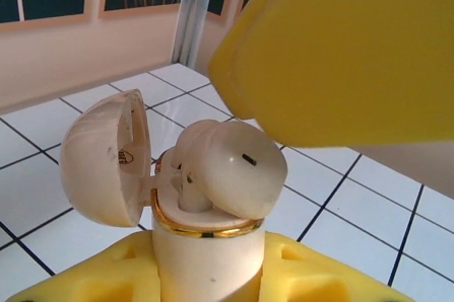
width across the earbud seen at (234, 166):
0.018 m
the lid seen at (105, 161) depth value:
0.067 m
